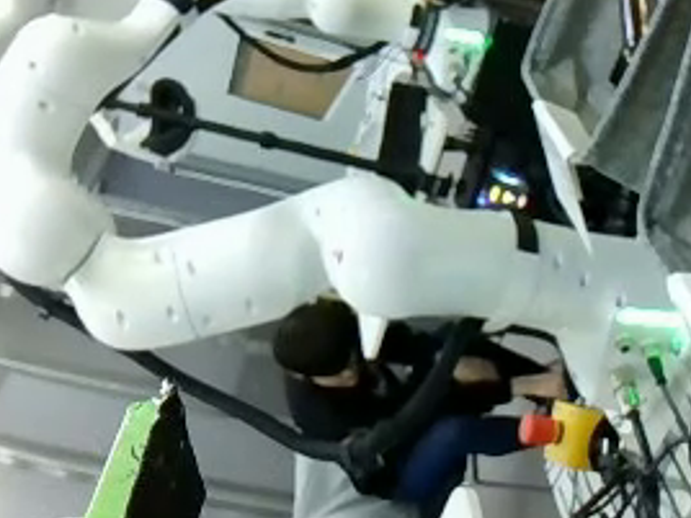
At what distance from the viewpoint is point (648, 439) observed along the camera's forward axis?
934 millimetres

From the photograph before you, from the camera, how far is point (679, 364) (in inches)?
35.38

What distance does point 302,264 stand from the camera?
89.7cm

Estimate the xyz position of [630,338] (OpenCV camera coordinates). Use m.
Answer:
(0.287, 0.084, 0.925)

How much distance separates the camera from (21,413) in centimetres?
392.5

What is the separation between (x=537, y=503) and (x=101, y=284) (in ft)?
2.276

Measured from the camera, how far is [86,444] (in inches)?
154.20

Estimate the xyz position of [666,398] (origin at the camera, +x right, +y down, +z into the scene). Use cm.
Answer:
(32.0, 14.4, 90.5)

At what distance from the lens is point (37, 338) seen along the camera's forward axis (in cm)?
431.2

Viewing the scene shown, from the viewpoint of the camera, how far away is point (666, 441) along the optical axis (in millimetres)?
894

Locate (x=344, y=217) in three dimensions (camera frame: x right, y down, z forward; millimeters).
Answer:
(-1, -39, 892)

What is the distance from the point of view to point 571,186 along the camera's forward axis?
2.446 feet

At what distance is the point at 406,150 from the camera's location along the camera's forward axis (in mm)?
2258
